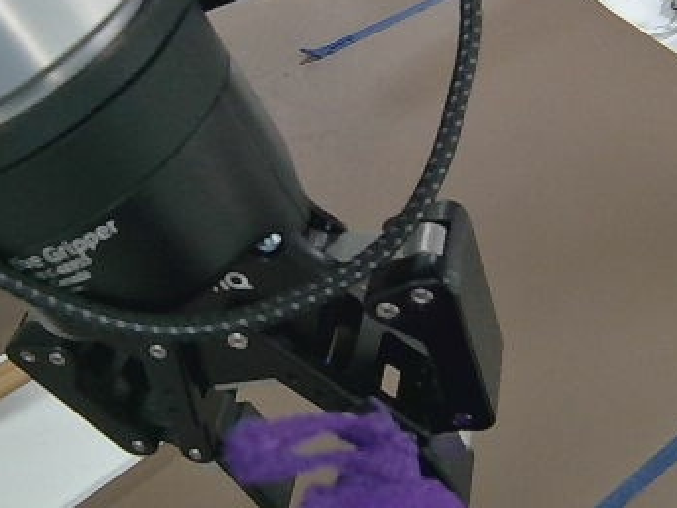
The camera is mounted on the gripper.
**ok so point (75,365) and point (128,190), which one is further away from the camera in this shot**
point (75,365)

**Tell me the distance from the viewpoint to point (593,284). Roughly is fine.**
~61 centimetres

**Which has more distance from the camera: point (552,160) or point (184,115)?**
point (552,160)

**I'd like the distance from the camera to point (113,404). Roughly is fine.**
~27 centimetres

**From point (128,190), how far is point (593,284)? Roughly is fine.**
~46 centimetres

